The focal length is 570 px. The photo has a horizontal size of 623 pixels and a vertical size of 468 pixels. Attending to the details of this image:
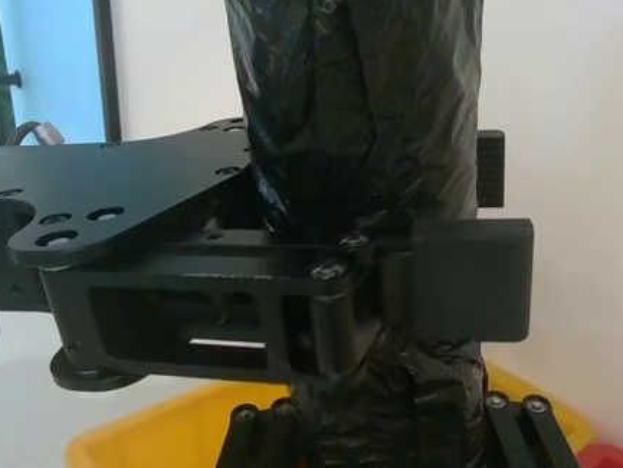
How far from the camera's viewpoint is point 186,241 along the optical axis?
0.104m

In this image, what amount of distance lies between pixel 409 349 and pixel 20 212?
0.078 meters

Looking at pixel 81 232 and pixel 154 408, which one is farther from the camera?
pixel 154 408

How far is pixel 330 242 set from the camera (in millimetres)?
102

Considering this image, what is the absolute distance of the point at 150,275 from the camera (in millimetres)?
94

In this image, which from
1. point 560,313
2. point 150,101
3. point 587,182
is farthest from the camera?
point 150,101

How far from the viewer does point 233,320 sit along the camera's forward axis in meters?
0.096

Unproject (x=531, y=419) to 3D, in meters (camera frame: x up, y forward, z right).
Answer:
(-0.046, 0.135, 0.054)

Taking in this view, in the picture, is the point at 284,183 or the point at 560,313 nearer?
the point at 284,183

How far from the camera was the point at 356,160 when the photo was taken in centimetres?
9.6

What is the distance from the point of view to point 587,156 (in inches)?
11.44

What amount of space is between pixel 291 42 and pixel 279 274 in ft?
0.119

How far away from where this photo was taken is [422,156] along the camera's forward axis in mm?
96

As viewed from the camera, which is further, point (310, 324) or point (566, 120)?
point (566, 120)

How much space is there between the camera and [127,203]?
103 mm

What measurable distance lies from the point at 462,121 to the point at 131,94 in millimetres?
760

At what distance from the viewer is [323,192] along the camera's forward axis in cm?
10.1

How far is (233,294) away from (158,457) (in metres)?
0.281

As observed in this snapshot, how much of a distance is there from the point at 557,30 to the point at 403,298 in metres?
0.254

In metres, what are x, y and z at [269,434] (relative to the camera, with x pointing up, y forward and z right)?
(-0.048, 0.137, -0.010)

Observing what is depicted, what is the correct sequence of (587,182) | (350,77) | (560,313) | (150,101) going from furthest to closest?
(150,101)
(560,313)
(587,182)
(350,77)

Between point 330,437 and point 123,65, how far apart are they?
768mm

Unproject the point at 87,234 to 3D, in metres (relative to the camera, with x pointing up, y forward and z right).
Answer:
(0.000, 0.091, -0.035)
